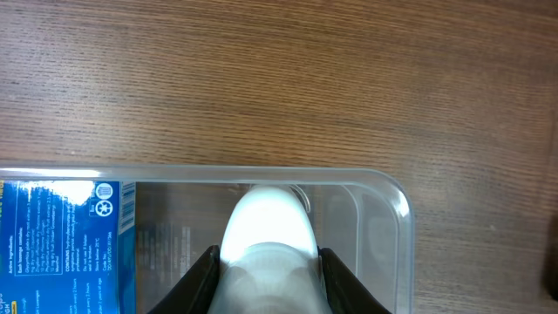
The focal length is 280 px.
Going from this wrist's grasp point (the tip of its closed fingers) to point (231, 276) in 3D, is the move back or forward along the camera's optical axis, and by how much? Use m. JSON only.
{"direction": "back", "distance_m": 0.018}

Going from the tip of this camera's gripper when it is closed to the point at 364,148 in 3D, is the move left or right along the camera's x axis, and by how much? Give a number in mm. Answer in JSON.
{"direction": "right", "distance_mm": 62}

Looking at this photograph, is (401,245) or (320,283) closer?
(320,283)

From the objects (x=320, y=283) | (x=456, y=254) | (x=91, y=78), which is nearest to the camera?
(x=320, y=283)

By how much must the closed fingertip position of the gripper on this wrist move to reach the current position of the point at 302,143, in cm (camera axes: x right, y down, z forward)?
(1.8, -4.4, 10.2)

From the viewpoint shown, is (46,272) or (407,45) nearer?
(46,272)

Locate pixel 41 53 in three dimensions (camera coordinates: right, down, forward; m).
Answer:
(-0.152, -0.066, 0.181)

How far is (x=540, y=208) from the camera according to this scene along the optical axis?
0.212 meters

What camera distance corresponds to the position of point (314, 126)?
197mm

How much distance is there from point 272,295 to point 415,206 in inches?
6.73

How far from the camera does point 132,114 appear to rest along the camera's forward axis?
18.7cm

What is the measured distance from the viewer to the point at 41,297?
151mm

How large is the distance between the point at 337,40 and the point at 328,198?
11.0 centimetres

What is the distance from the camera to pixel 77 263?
0.501 feet

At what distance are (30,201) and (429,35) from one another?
0.270 meters

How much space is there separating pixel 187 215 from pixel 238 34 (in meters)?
0.127

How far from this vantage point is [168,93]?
18.8cm

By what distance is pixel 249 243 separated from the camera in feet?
0.276

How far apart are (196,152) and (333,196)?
9.9 cm

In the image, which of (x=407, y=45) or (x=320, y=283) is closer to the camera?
(x=320, y=283)

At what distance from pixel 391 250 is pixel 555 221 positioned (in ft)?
0.433

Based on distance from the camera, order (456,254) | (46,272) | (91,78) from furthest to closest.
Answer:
(456,254) > (91,78) > (46,272)

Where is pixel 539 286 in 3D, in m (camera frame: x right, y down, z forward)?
(0.200, 0.099, 0.214)

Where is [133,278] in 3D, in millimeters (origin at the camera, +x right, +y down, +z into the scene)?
(-92, 79, 181)

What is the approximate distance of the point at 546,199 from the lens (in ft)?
0.696

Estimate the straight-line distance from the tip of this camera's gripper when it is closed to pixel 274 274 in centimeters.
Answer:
2.2

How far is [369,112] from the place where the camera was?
7.85 inches
